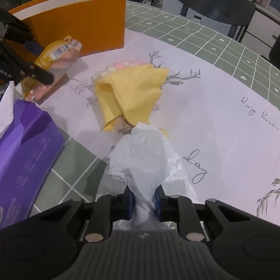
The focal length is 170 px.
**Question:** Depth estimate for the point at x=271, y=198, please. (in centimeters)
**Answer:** 18.3

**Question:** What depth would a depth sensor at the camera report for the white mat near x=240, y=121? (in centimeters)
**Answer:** 24.5

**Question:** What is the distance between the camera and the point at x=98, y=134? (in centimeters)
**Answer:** 21.6

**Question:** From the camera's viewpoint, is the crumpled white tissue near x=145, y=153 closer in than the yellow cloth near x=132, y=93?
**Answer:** Yep.

